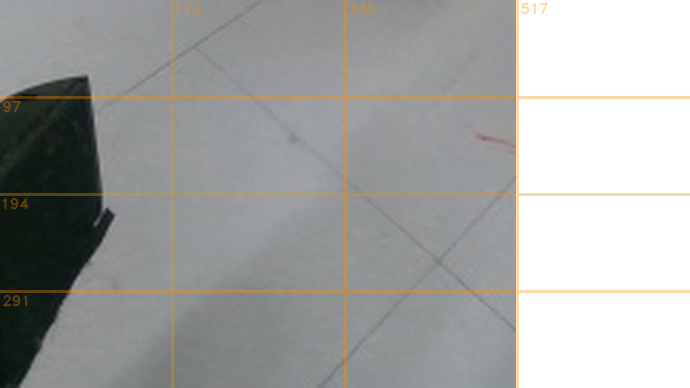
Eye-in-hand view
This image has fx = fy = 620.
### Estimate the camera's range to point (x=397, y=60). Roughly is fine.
It's 0.18m away.

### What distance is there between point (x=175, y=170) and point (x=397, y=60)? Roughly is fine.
I get 0.07m.

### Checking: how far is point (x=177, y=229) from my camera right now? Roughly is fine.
Looks like 0.15m.

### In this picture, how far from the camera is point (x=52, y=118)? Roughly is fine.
0.09m, roughly.

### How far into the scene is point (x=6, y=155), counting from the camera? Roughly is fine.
Roughly 0.08m.

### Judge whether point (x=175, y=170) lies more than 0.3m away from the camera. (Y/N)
N.

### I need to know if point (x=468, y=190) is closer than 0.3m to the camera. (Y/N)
Y.

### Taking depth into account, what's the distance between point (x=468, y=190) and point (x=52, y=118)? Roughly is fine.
About 0.11m.

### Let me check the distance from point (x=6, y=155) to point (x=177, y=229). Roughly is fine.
About 0.08m, straight-line.

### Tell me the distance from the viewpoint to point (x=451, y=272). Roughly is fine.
The camera is 0.15m from point (x=451, y=272).

